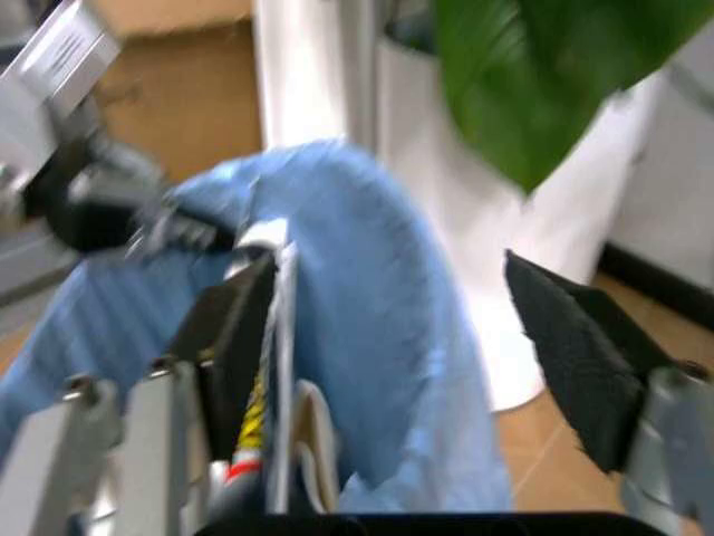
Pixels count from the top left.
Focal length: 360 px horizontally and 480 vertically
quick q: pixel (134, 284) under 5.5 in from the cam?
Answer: no
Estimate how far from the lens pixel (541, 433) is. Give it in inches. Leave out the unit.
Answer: 22.7
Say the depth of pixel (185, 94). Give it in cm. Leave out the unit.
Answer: 76.2
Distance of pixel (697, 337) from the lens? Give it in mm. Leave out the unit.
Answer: 696
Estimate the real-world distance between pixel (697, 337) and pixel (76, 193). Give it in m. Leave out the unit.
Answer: 0.972
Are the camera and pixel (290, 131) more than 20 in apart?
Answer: yes
